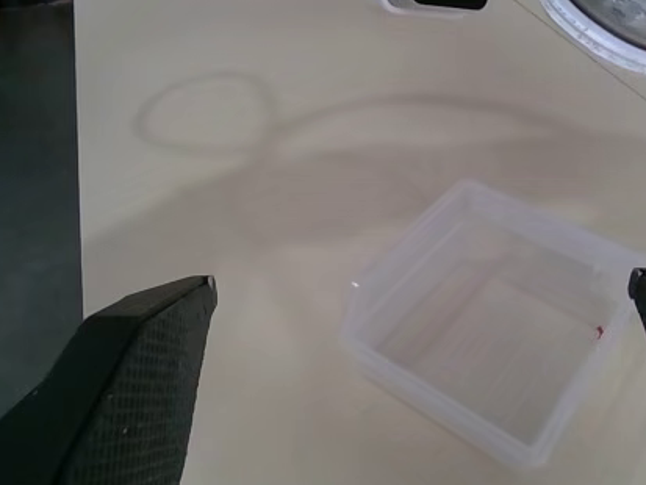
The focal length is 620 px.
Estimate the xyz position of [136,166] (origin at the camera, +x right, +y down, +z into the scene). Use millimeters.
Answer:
(-118, -49, 407)

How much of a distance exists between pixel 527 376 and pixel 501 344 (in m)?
0.020

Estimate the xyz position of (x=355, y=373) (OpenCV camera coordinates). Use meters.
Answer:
(0.015, 0.059, 0.286)

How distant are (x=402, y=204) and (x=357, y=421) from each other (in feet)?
0.477

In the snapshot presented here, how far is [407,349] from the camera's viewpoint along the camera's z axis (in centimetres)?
29.0

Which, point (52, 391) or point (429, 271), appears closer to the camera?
point (52, 391)

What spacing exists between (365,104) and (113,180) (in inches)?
7.05

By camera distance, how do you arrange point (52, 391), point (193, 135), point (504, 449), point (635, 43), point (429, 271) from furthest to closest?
point (193, 135) → point (429, 271) → point (504, 449) → point (635, 43) → point (52, 391)

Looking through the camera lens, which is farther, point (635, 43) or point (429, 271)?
point (429, 271)

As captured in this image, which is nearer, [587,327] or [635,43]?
[635,43]

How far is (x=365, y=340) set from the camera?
29.6 centimetres

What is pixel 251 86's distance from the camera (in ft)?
1.548

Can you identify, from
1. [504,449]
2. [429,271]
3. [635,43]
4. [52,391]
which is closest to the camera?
[52,391]

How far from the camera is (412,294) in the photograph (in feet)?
1.040

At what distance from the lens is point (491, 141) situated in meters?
0.408

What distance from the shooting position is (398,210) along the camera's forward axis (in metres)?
0.364

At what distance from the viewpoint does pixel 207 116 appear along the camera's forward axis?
446mm

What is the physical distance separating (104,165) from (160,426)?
35.7cm

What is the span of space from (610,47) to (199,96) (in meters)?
0.341

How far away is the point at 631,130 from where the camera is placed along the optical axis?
413 mm

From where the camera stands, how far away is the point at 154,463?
7.8cm

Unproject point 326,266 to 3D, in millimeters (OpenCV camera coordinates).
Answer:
(2, 12, 335)
